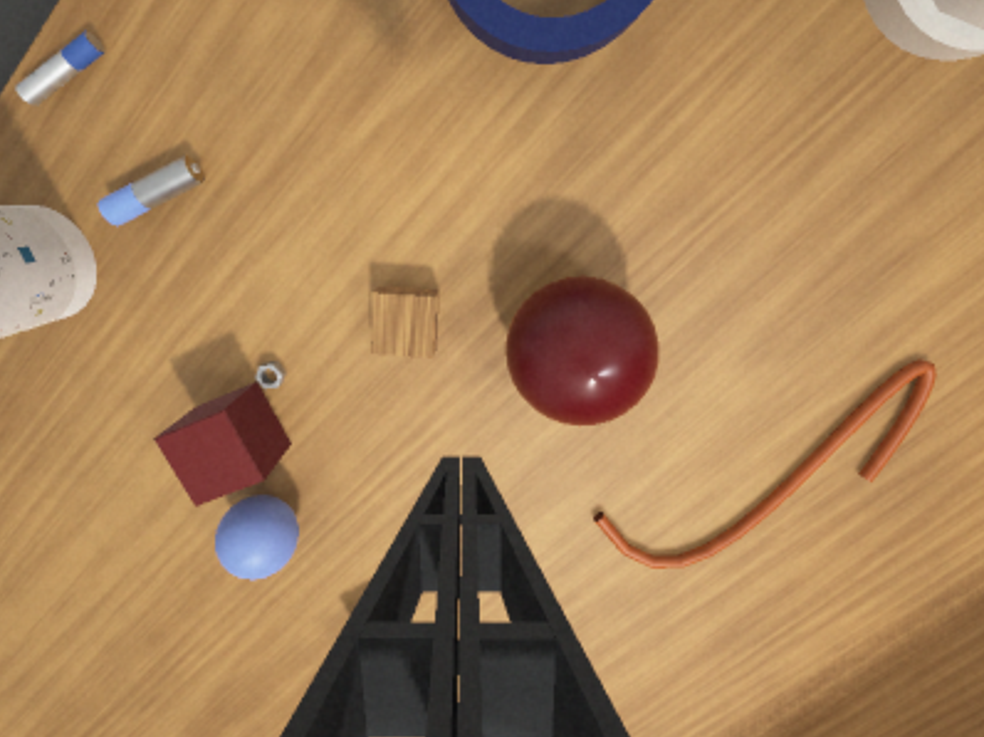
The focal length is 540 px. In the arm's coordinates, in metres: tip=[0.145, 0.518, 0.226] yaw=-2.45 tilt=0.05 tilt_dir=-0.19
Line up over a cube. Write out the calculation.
Cube: pixel (223, 443)
Going straight down, the gripper lands at: (475, 310)
Gap right in the image ≈ -0.120 m
Gap up in the image ≈ -0.056 m
Image right, in the arm's axes = (cos(yaw), sin(yaw)) = (cos(-2.45), sin(-2.45)) = (-0.770, -0.638)
Image up, in the arm's axes = (-sin(yaw), cos(yaw)) = (0.638, -0.770)
Move = gap right · image right + gap up · image up = -0.120 · (-0.770, -0.638) + (-0.056) · (0.638, -0.770) = (0.057, 0.120) m
Target = tip + move = (0.145, 0.518) + (0.057, 0.120) = (0.202, 0.638) m
Length of the move = √(0.057² + 0.120²) = 0.133 m
Lined up to begin with (within 0.02 m)? 0.133 ≥ 0.02, so no
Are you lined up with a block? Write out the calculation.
Block: pixel (404, 322)
Going straight down, the gripper lands at: (475, 310)
Gap right in the image ≈ -0.034 m
Gap up in the image ≈ -0.002 m
Image right, in the arm's axes = (cos(yaw), sin(yaw)) = (cos(-2.45), sin(-2.45)) = (-0.770, -0.638)
Image up, in the arm's axes = (-sin(yaw), cos(yaw)) = (0.638, -0.770)
Move = gap right · image right + gap up · image up = -0.034 · (-0.770, -0.638) + (-0.002) · (0.638, -0.770) = (0.025, 0.023) m
Target = tip + move = (0.145, 0.518) + (0.025, 0.023) = (0.170, 0.541) m
Length of the move = √(0.025² + 0.023²) = 0.034 m
Lined up (within 0.02 m)? 0.034 ≥ 0.02, so no
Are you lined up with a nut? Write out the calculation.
Nut: pixel (268, 382)
Going straight down, the gripper lands at: (475, 310)
Gap right in the image ≈ -0.111 m
Gap up in the image ≈ -0.038 m
Image right, in the arm's axes = (cos(yaw), sin(yaw)) = (cos(-2.45), sin(-2.45)) = (-0.770, -0.638)
Image up, in the arm's axes = (-sin(yaw), cos(yaw)) = (0.638, -0.770)
Move = gap right · image right + gap up · image up = -0.111 · (-0.770, -0.638) + (-0.038) · (0.638, -0.770) = (0.061, 0.100) m
Target = tip + move = (0.145, 0.518) + (0.061, 0.100) = (0.206, 0.618) m
Length of the move = √(0.061² + 0.100²) = 0.117 m
Lined up (within 0.02 m)? 0.117 ≥ 0.02, so no
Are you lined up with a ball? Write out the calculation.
Ball: pixel (582, 349)
Going straight down, the gripper lands at: (475, 310)
Gap right in the image ≈ 0.043 m
Gap up in the image ≈ -0.002 m
Image right, in the arm's axes = (cos(yaw), sin(yaw)) = (cos(-2.45), sin(-2.45)) = (-0.770, -0.638)
Image up, in the arm's axes = (-sin(yaw), cos(yaw)) = (0.638, -0.770)
Move = gap right · image right + gap up · image up = 0.043 · (-0.770, -0.638) + (-0.002) · (0.638, -0.770) = (-0.034, -0.026) m
Target = tip + move = (0.145, 0.518) + (-0.034, -0.026) = (0.111, 0.492) m
Length of the move = √((-0.034)² + (-0.026)²) = 0.043 m
Lined up (within 0.02 m)? 0.043 ≥ 0.02, so no
